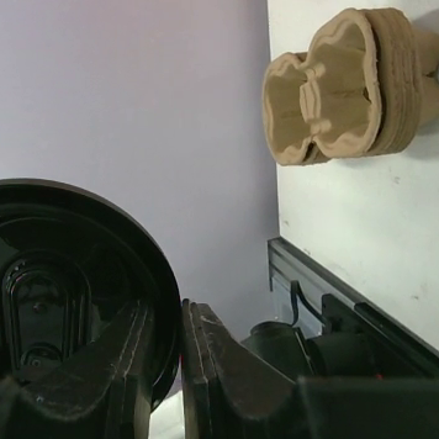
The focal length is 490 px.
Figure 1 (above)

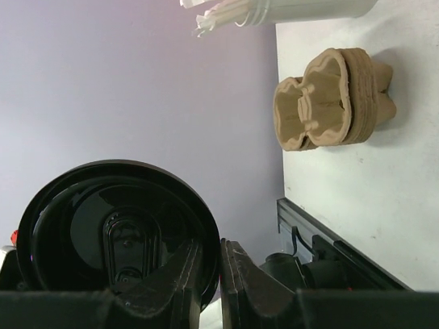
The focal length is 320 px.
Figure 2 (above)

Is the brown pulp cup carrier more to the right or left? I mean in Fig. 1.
right
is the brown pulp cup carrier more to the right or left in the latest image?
right
